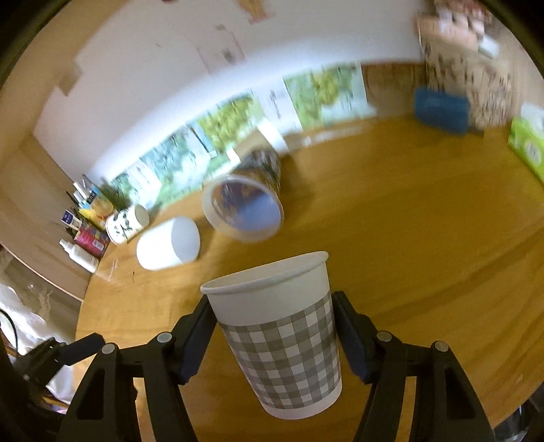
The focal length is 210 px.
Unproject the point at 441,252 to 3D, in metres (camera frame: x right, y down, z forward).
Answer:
(0.166, 0.013, 0.161)

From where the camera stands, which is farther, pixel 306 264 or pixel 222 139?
pixel 222 139

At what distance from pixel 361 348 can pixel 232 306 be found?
5.4 centimetres

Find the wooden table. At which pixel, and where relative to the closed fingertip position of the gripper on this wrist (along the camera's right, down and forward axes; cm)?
(408,245), offset (13.2, -3.0, 5.0)

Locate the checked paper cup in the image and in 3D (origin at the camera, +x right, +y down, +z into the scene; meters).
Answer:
(282, 343), at (0.003, 0.042, 0.077)

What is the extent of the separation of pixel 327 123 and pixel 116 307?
1.733 ft

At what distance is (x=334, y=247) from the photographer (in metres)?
0.211

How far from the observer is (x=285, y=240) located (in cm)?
23.7

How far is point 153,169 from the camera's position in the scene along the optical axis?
430mm

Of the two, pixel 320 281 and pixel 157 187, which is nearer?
pixel 320 281

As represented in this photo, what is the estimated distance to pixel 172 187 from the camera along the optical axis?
1.390 ft

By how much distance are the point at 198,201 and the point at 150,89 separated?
0.848 feet

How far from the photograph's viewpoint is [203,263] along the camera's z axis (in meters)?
0.264

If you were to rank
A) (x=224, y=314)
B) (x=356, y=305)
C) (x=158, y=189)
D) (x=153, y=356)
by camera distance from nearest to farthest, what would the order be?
1. (x=153, y=356)
2. (x=224, y=314)
3. (x=356, y=305)
4. (x=158, y=189)

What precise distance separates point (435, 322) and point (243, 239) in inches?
8.94

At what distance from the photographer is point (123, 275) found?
32.9cm

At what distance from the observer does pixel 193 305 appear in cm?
23.3

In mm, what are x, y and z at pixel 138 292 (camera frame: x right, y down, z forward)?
(-228, 89, 286)

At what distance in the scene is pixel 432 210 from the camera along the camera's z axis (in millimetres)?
186
